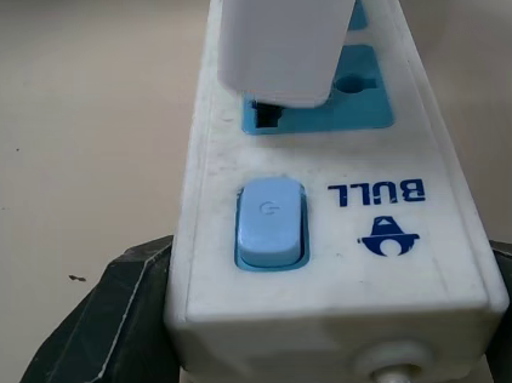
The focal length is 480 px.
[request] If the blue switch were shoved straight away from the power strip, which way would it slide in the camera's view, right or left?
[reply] left
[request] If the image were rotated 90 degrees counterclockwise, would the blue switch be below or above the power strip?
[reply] below
